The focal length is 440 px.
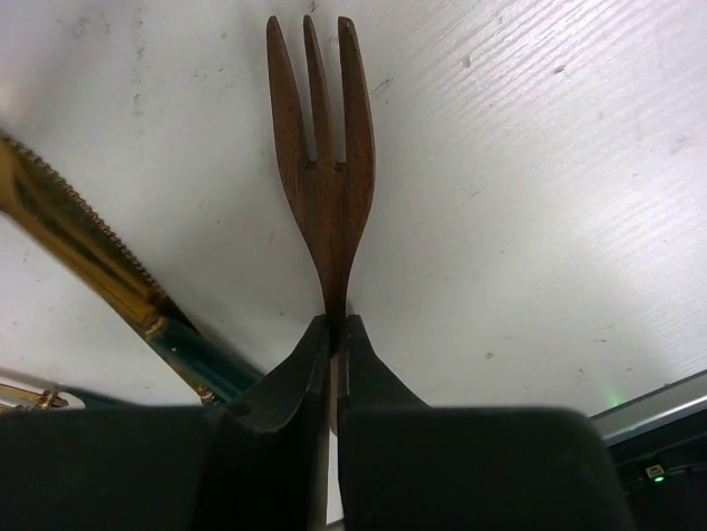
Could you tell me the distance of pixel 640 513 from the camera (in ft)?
0.660

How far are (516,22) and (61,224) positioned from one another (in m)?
0.126

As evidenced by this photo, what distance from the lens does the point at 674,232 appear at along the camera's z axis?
134 mm

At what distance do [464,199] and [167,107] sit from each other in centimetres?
8.0

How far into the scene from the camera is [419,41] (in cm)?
9.7

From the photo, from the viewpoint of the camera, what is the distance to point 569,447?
3.1 cm

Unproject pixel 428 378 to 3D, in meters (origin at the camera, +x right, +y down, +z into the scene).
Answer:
(0.030, 0.045, 0.176)

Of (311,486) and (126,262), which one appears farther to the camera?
(126,262)

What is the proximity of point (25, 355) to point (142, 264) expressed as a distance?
0.224 feet

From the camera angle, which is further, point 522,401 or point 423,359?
point 522,401

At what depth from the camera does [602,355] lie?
0.171 m

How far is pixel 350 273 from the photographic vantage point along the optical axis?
139mm

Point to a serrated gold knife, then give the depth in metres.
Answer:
(75, 237), 0.124 metres

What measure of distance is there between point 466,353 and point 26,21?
15.9 centimetres

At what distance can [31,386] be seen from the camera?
16.9cm

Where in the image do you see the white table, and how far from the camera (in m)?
(532, 164), 0.118 m

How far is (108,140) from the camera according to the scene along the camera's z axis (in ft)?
0.358

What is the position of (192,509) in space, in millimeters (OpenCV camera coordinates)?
(-12, 18, 32)

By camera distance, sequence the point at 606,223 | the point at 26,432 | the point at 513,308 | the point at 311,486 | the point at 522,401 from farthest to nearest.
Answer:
the point at 522,401 → the point at 513,308 → the point at 606,223 → the point at 311,486 → the point at 26,432
